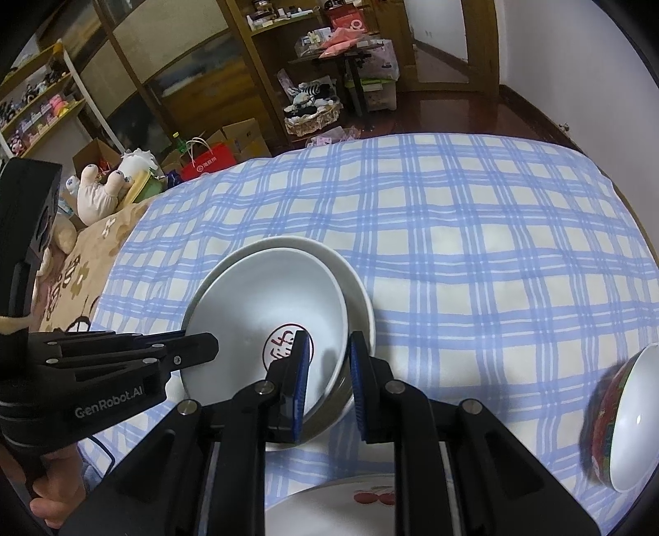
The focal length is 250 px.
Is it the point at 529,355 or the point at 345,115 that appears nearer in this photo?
the point at 529,355

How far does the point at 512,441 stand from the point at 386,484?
9.2 cm

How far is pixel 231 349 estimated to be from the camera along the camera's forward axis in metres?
0.162

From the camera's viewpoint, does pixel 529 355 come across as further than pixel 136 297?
No

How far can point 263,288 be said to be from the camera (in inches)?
6.61

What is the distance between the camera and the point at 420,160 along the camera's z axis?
26.8cm

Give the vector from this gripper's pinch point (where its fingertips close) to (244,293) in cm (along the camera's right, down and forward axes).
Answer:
(-5.9, -2.2, 3.9)

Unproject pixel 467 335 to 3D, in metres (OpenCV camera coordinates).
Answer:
(0.097, 0.044, 0.156)

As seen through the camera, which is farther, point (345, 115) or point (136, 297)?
point (345, 115)

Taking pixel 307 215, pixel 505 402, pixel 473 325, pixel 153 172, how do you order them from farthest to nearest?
pixel 153 172, pixel 307 215, pixel 473 325, pixel 505 402

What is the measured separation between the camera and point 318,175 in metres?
0.305

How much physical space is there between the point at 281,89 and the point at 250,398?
1.426 m

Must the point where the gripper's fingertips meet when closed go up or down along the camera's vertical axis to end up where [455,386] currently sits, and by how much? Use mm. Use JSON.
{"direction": "down", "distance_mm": 37}

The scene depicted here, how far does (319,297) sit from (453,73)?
6.658ft

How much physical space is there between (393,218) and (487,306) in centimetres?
12.0

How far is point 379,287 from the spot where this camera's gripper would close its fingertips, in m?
0.082

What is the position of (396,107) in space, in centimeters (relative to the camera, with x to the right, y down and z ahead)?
(40.1, -98.9, 124.7)

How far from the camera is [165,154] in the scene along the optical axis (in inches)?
52.26

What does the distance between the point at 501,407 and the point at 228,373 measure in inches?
7.34

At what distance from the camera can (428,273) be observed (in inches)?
7.64

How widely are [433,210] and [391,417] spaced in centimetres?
20.7

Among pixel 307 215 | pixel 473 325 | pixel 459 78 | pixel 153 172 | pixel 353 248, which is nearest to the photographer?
pixel 473 325

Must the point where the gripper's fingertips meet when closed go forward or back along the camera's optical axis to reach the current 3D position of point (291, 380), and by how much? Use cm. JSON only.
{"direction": "back", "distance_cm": 4.7}

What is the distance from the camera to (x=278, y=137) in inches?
47.35

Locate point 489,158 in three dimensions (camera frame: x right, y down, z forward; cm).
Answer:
(19.6, -14.0, 24.3)

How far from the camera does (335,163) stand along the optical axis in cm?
30.8

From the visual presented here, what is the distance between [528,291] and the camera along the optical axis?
156mm
